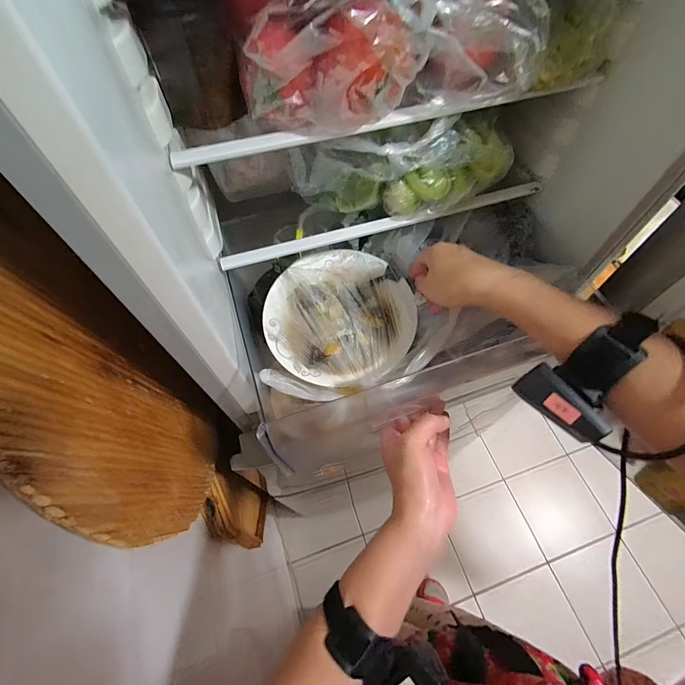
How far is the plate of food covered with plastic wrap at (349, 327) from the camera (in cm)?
47.6
